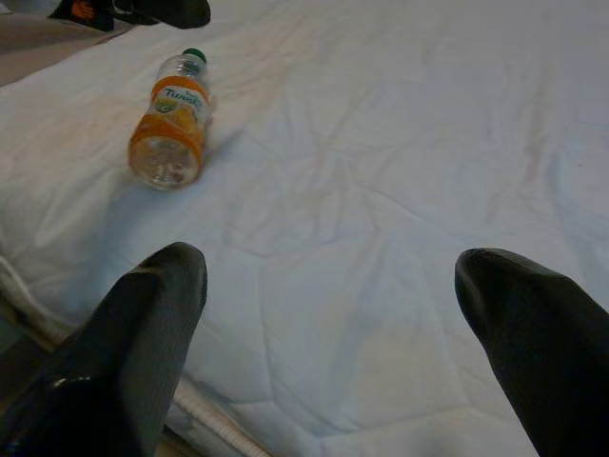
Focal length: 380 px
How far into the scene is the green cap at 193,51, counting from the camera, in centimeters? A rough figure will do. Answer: 44
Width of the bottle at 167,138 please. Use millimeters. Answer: 56
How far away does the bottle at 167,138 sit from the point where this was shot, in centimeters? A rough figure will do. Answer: 32
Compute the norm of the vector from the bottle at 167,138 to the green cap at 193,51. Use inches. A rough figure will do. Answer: 7
